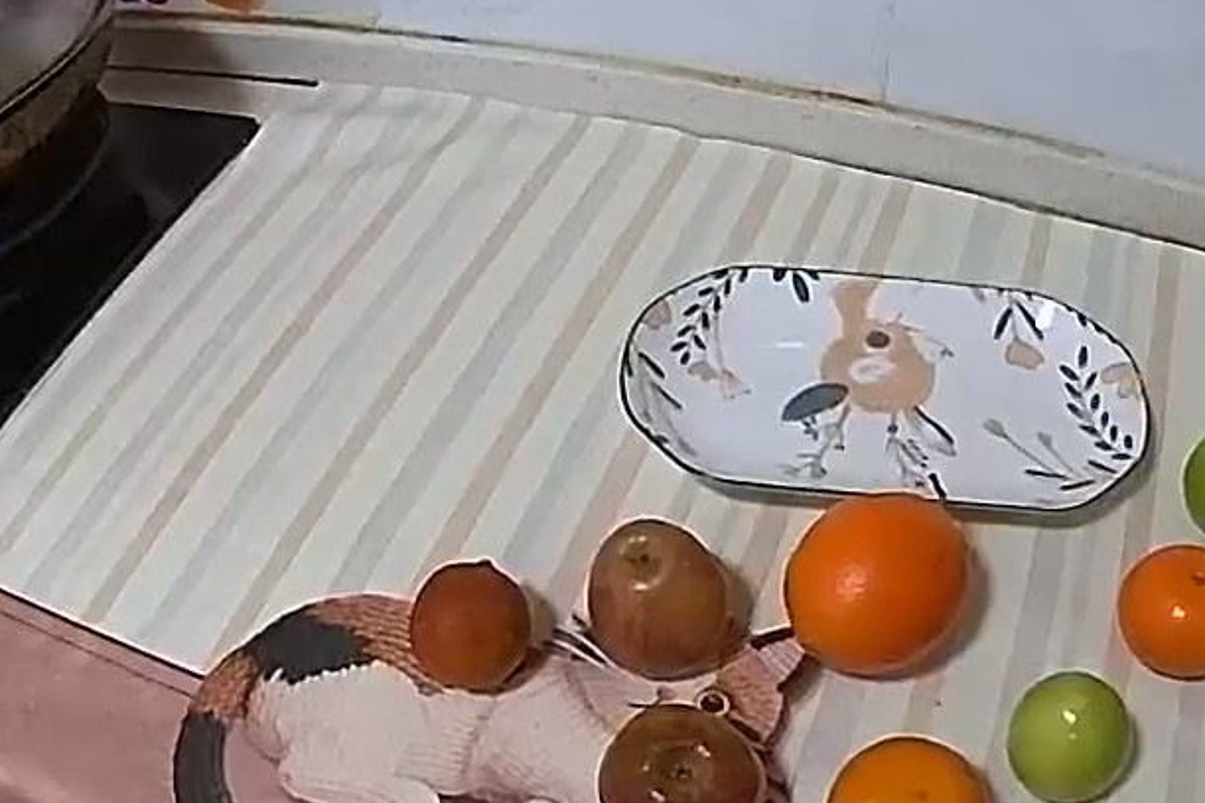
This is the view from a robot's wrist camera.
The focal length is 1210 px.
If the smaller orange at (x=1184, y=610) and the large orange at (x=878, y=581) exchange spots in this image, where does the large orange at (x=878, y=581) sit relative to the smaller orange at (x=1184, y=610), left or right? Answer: right
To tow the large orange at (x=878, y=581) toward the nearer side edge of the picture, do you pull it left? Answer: no
